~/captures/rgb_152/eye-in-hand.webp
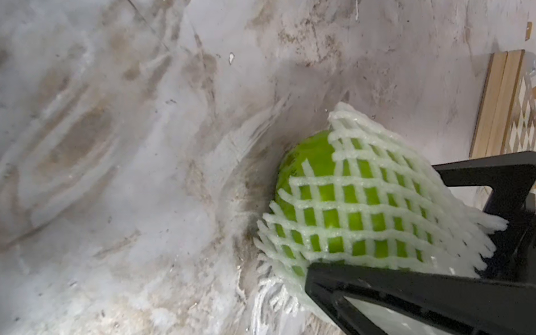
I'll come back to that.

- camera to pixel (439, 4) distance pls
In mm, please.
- 338 mm
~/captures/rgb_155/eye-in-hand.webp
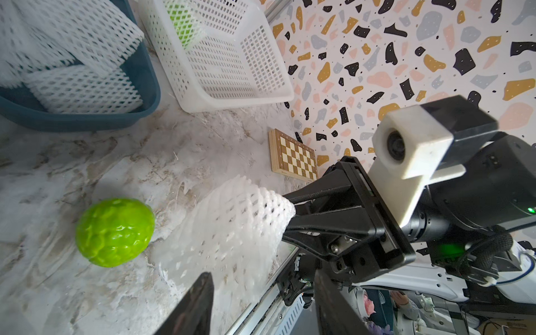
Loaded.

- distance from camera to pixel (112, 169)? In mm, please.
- 265 mm
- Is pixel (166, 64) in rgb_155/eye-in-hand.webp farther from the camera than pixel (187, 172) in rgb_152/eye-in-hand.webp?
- yep
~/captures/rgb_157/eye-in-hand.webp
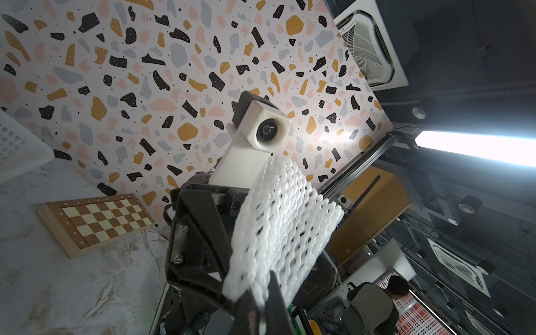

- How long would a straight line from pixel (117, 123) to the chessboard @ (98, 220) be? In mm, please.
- 284 mm
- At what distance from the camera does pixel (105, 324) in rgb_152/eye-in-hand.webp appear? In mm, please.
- 125 mm
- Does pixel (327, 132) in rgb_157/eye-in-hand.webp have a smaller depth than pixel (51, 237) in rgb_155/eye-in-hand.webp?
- nope
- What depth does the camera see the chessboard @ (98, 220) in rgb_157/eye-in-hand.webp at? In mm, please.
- 458 mm
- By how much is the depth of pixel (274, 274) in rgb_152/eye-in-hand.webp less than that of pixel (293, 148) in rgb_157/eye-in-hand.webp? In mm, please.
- 543 mm
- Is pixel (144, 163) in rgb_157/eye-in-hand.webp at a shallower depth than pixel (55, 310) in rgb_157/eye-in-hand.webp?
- nope
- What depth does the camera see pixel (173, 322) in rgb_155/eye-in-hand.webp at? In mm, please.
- 65 mm
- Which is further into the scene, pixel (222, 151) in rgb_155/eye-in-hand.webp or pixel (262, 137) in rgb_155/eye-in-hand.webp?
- pixel (262, 137) in rgb_155/eye-in-hand.webp
